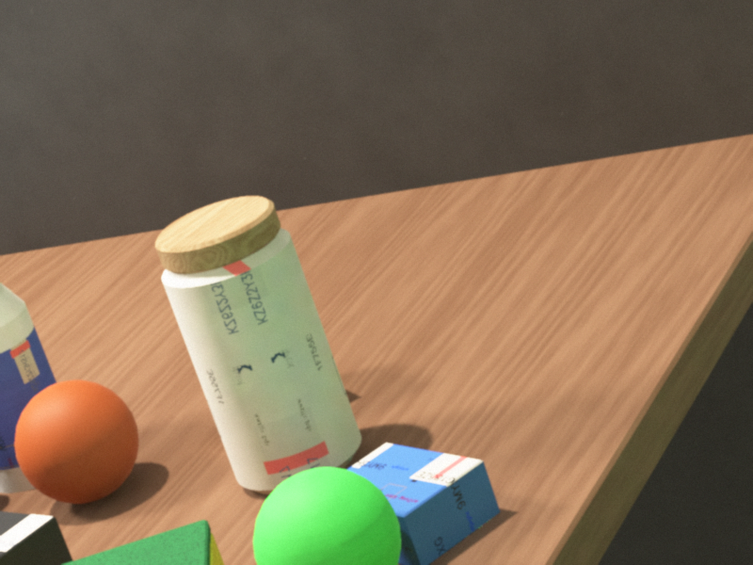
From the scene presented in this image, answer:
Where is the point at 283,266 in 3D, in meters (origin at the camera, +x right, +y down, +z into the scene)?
(-0.046, -0.008, 1.229)

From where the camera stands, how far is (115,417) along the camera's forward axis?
1.309 m

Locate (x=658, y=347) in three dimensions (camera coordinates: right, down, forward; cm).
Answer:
(14.7, 3.4, 128.5)

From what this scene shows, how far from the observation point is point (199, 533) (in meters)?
1.157

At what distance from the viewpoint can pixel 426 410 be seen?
130.5cm

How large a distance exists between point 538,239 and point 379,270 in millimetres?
105

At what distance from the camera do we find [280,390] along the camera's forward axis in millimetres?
1236

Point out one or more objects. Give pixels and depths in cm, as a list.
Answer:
- jar (257, 342): 122.7 cm

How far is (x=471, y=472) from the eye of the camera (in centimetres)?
114.9

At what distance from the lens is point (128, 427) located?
131.5 cm

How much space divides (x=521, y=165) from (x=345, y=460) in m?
0.410

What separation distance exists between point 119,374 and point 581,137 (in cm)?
33.7

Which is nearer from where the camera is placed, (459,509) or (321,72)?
(459,509)

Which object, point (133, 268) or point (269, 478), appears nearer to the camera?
point (269, 478)

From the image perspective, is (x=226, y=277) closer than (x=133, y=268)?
Yes

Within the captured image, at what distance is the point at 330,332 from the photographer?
4.779ft

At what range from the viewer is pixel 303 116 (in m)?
1.668

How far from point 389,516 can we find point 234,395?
16.5 centimetres
